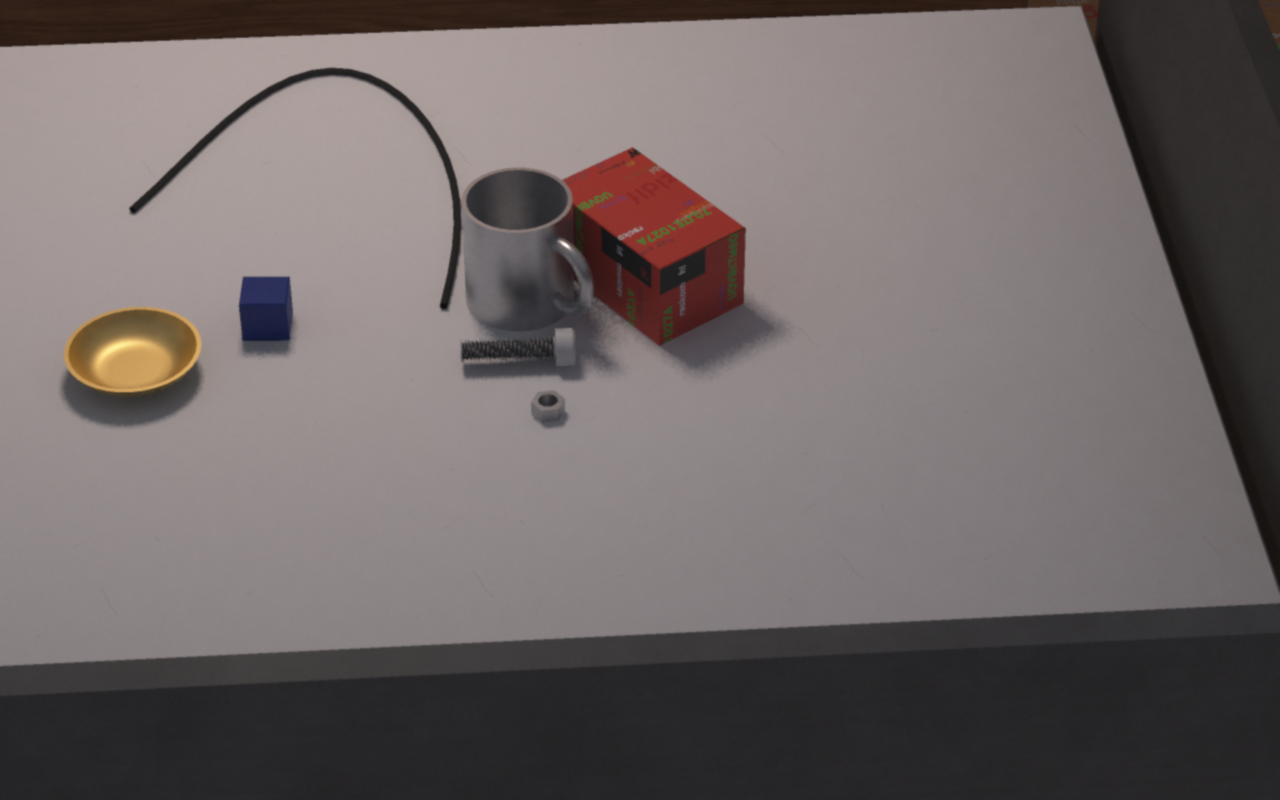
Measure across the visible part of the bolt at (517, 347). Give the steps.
Actual span: about 7.5 cm
Edge pixels: (460, 347), (574, 347)
Span in the image = 574 - 460 = 114 px
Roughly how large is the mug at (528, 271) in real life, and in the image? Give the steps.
Actual span: about 10.9 cm
Edge pixels: (519, 168), (533, 329)
Span in the image = sqrt((533 - 519)^2 + (329 - 168)^2) = 162 px
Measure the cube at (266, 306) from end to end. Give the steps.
Actual span: about 4.3 cm
Edge pixels: (266, 276), (266, 340)
Span in the image = 340 - 276 = 64 px
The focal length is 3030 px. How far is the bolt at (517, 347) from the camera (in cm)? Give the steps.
Depth = focal length * actual span / span in the image = 3030 * 7.5 / 114 = 199.3 cm
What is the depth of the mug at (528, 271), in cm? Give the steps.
Depth = focal length * actual span / span in the image = 3030 * 10.9 / 162 = 203.9 cm
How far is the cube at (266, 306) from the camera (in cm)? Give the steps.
Depth = focal length * actual span / span in the image = 3030 * 4.3 / 64 = 203.6 cm
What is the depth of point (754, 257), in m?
2.10
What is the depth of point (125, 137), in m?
2.21
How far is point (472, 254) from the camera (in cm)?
201.1
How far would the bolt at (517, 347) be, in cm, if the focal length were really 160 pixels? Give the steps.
Depth = focal length * actual span / span in the image = 160 * 7.5 / 114 = 10.5 cm
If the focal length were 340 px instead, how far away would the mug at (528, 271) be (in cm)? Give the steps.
Depth = focal length * actual span / span in the image = 340 * 10.9 / 162 = 22.9 cm
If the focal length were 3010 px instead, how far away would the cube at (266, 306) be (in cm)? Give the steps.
Depth = focal length * actual span / span in the image = 3010 * 4.3 / 64 = 202.2 cm
